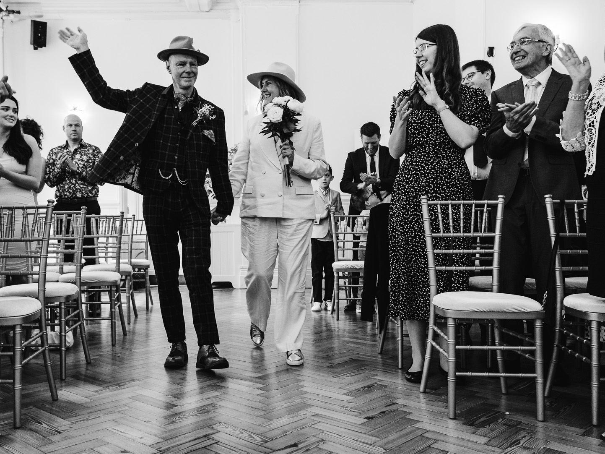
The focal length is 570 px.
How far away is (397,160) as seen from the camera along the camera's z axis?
4626 millimetres

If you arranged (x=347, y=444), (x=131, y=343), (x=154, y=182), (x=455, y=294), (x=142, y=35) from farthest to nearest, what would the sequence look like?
(x=142, y=35) > (x=131, y=343) > (x=154, y=182) > (x=455, y=294) > (x=347, y=444)

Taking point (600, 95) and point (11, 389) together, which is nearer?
point (600, 95)

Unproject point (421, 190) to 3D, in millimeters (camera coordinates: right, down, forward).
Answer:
(612, -192, 2984)

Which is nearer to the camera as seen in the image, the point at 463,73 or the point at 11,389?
the point at 11,389

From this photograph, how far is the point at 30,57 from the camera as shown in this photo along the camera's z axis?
806 cm

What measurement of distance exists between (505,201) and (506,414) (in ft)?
3.41

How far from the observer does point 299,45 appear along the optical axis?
8.00 meters

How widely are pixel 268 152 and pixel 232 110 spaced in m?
5.02

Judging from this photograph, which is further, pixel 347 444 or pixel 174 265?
pixel 174 265

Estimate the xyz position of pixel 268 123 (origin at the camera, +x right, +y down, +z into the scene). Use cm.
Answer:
(-20, -59, 324)

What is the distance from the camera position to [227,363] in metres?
3.19

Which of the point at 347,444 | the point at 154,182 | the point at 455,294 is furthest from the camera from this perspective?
the point at 154,182

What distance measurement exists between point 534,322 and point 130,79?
7.23 metres

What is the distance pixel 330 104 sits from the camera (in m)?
8.09

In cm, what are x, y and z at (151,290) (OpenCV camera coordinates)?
(-225, 94, 834)

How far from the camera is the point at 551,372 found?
9.07 feet

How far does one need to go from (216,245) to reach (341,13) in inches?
149

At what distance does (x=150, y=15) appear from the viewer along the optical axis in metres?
8.25

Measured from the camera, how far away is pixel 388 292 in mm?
3617

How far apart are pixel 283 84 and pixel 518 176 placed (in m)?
1.49

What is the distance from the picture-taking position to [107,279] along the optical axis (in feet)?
13.5

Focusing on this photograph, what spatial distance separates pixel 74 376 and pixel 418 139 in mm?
2301
